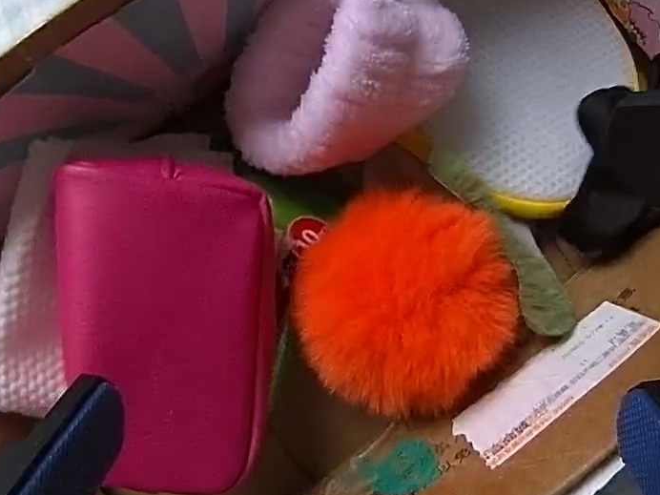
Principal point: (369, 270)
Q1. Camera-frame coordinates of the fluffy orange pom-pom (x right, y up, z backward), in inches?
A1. (0.4, -1.0, -6.6)

